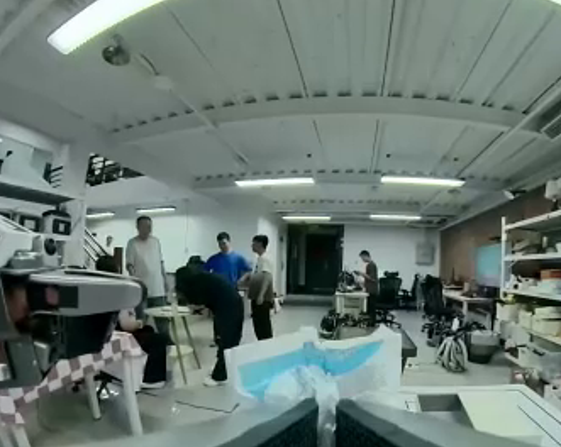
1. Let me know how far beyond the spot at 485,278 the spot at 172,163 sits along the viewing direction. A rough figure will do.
approx. 1.2 meters
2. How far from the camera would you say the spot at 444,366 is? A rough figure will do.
approx. 2.4 meters
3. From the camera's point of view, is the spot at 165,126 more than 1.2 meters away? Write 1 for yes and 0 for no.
1
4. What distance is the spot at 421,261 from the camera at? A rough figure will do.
approx. 4.9 meters
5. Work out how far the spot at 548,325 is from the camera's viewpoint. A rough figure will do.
approx. 1.5 meters
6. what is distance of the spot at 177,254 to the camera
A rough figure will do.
approx. 5.9 meters
